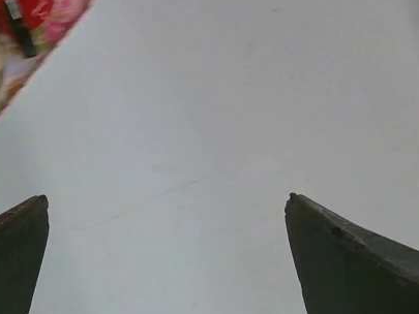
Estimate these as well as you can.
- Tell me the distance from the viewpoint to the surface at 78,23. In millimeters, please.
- It's roughly 390 millimeters from the lens.
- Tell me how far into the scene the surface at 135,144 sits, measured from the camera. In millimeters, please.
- About 395 millimeters from the camera.
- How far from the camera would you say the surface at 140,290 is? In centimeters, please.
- 38.7 centimeters from the camera.
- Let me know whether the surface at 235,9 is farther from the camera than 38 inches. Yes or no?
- No
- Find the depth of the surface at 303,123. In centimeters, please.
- Close to 43.5 centimeters.
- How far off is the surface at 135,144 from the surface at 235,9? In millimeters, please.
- About 177 millimeters apart.
